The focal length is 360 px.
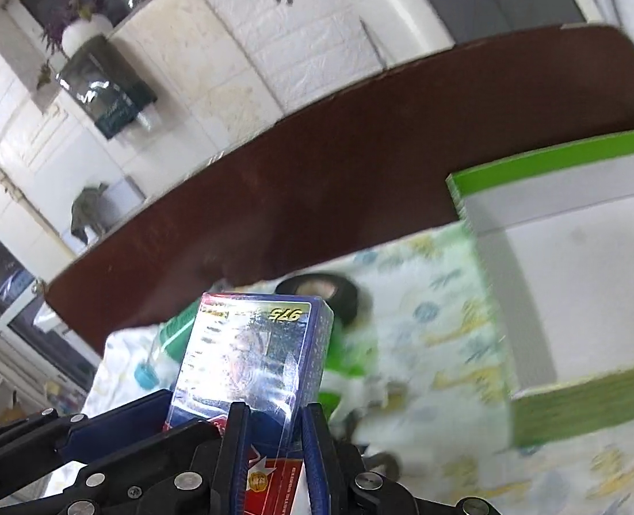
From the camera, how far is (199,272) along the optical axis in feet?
1.275

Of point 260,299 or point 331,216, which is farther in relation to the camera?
point 331,216

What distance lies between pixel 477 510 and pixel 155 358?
362 millimetres

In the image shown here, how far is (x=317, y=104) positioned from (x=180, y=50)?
62.7 cm

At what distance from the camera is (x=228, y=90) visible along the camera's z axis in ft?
2.455

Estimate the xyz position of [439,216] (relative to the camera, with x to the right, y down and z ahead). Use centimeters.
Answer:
(11.3, -4.0, 31.5)

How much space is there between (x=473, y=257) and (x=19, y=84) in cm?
117.5

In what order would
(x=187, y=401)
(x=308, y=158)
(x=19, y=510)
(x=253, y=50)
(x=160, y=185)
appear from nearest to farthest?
1. (x=19, y=510)
2. (x=187, y=401)
3. (x=308, y=158)
4. (x=253, y=50)
5. (x=160, y=185)

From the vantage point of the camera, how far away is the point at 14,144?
782 millimetres

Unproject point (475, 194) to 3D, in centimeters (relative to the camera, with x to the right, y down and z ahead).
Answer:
(13.8, -5.9, 28.6)

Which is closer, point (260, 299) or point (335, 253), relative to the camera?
point (260, 299)

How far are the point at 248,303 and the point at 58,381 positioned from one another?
2.388 metres

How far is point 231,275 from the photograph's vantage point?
0.384 metres

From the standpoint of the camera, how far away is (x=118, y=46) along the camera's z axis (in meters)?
0.655

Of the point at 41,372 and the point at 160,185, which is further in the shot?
the point at 41,372

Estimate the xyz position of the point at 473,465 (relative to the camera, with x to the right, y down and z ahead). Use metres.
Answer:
(0.096, 0.115, 0.166)

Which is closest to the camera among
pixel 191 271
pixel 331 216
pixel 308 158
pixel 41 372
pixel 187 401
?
pixel 187 401

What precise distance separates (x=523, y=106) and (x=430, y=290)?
18.4 cm

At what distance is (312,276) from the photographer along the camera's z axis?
1.108 ft

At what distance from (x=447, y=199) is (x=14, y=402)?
8.191 ft

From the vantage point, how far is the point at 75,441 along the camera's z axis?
103mm

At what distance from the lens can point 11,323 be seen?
146.1 cm

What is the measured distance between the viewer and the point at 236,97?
0.759 meters
